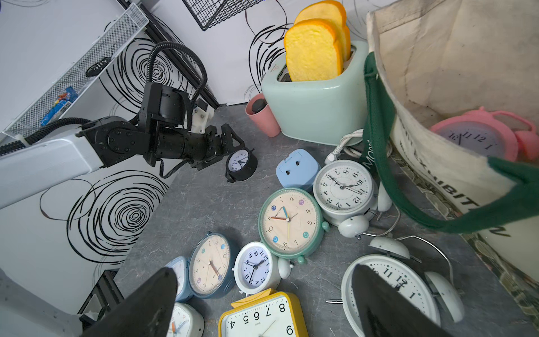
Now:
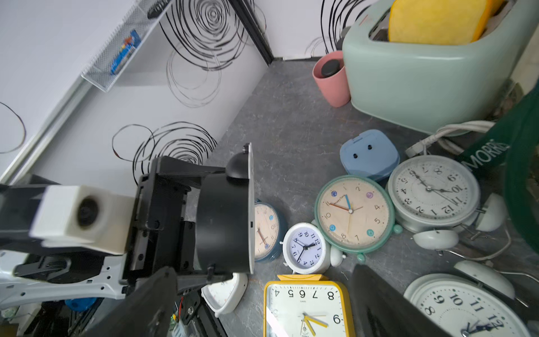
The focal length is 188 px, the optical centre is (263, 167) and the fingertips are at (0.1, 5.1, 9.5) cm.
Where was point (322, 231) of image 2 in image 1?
[267, 245]
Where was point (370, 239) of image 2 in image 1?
[306, 240]
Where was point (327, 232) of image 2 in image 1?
[271, 244]
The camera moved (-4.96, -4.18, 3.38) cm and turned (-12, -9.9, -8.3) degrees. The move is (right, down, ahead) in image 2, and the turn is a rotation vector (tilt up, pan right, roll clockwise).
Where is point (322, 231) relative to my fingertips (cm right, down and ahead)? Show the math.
Same point in image 1: (267, 245)
Lens distortion: small
Without the rotation = (267, 245) rotated by (12, 9.9, 8.3) degrees = (291, 205)
Shift in x = 291 − 322 = -31 px
Pixels from centre = 291 − 263 = 28 px
Depth = (focal length × move right − pixels from centre × move ahead) / shift = (188 × (-4.96) − 28 × 3.38) / (-31) = (-932.48 − 94.64) / (-31) = -1027.12 / (-31) = 33.1 cm
Right of the camera ≈ 10.3 cm
Down from the camera ≈ 10.4 cm
From the fingertips = (right, down, depth) − fingertips = (10.3, 10.4, 33.1) − (0.1, 5.1, 9.5) = (10.2, 5.3, 23.6) cm
Between the fingers? no
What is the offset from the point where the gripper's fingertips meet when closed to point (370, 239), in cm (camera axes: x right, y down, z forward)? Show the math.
Same point in image 1: (306, 240)
Lens distortion: small
Without the rotation = (306, 240) rotated by (12, 9.9, 8.3) degrees = (330, 208)
Shift in x = 330 − 370 = -40 px
Pixels from centre = 330 − 263 = 67 px
Depth = (focal length × move right − pixels from centre × move ahead) / shift = (188 × (-4.96) − 67 × 3.38) / (-40) = (-932.48 − 226.46) / (-40) = -1158.94 / (-40) = 29.0 cm
Right of the camera ≈ 16.5 cm
Down from the camera ≈ 10.3 cm
From the fingertips = (right, down, depth) − fingertips = (16.5, 10.3, 29.0) − (0.1, 5.1, 9.5) = (16.4, 5.2, 19.5) cm
Between the fingers? no
